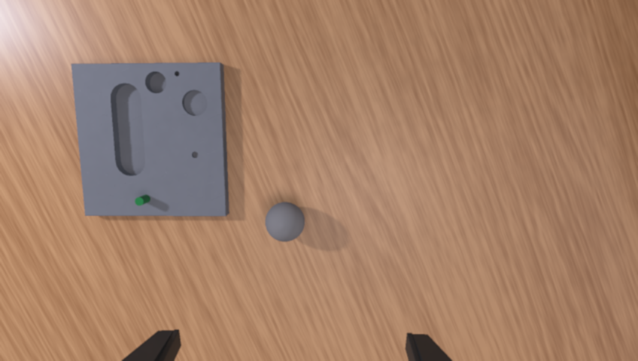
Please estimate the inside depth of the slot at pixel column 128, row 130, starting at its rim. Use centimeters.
1
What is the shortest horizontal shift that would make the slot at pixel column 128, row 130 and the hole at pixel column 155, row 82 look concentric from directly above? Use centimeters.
6
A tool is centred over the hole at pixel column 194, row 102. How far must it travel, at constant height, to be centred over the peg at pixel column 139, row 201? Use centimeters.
11
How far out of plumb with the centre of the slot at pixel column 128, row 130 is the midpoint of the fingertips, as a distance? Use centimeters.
20
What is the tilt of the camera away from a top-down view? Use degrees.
8
